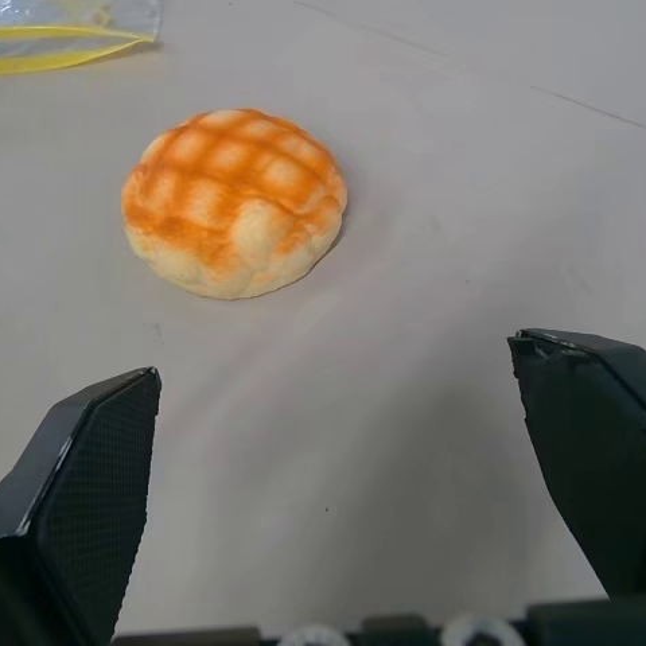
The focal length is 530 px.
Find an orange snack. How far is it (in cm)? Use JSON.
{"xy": [234, 198], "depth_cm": 19.9}
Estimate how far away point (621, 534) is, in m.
0.069
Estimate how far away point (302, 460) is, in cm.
17.7
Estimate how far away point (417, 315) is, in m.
0.206
